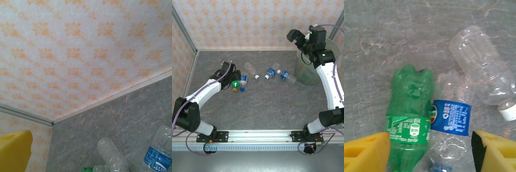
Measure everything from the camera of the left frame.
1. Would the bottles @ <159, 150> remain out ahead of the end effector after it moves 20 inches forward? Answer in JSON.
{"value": false}
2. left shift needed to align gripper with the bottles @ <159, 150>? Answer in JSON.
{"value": false}
